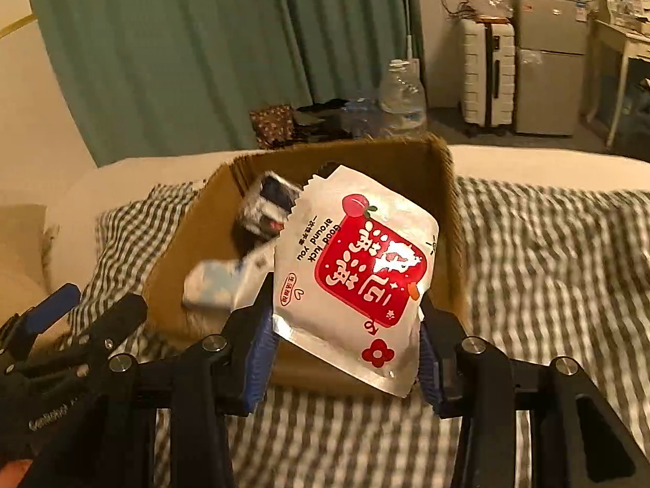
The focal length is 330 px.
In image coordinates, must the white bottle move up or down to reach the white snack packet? down
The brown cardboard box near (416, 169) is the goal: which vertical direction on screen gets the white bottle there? down
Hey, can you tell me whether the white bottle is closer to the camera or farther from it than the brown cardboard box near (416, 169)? farther
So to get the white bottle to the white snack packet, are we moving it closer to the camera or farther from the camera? closer
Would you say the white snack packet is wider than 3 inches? no
